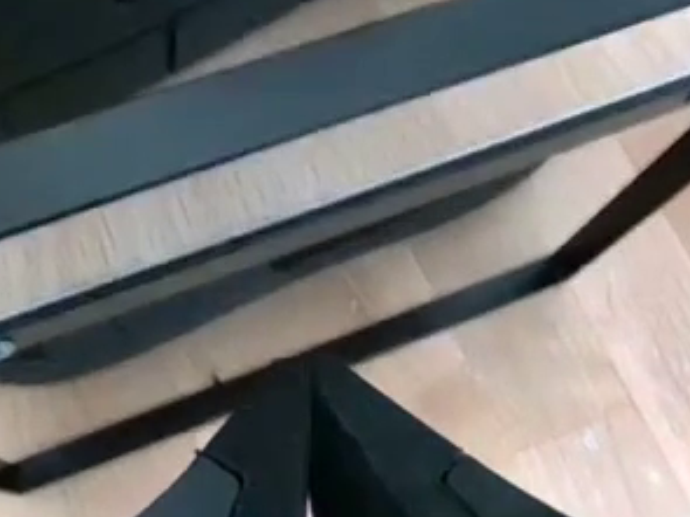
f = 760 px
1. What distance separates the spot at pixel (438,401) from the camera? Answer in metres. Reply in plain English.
Around 0.259m.
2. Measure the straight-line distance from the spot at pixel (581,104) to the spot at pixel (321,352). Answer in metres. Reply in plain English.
Roughly 0.151m in a straight line.
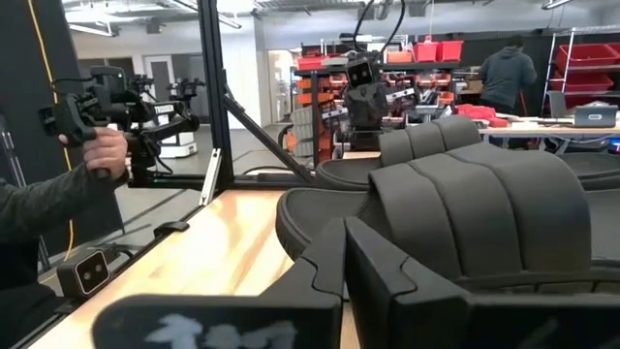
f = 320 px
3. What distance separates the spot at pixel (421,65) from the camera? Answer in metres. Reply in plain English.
Around 1.986m.
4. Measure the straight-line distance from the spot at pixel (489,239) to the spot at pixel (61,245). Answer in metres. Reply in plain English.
Roughly 2.513m in a straight line.
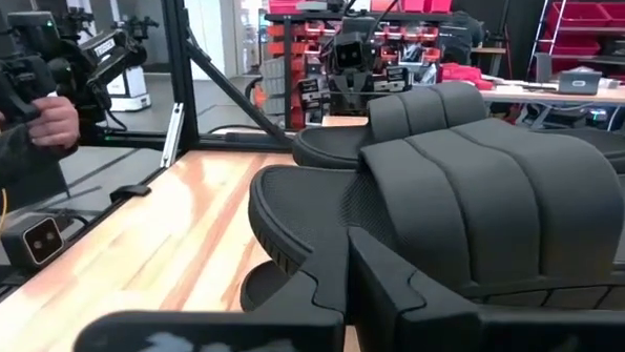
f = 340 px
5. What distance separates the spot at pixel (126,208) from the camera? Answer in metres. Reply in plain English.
Around 0.511m.
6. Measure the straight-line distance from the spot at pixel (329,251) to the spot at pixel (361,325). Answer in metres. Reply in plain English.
Roughly 0.020m in a straight line.
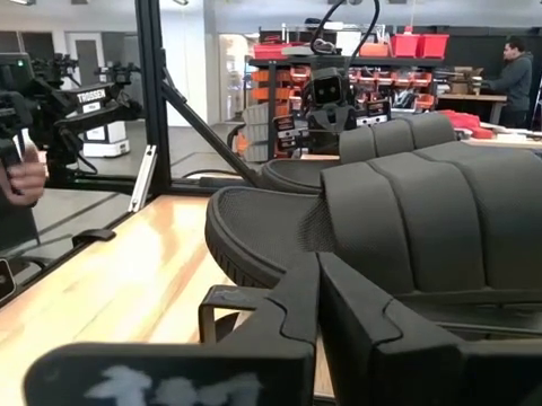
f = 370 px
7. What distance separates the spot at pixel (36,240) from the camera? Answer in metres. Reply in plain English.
Around 2.328m.
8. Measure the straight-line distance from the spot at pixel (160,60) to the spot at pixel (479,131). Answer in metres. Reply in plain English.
Roughly 1.889m in a straight line.
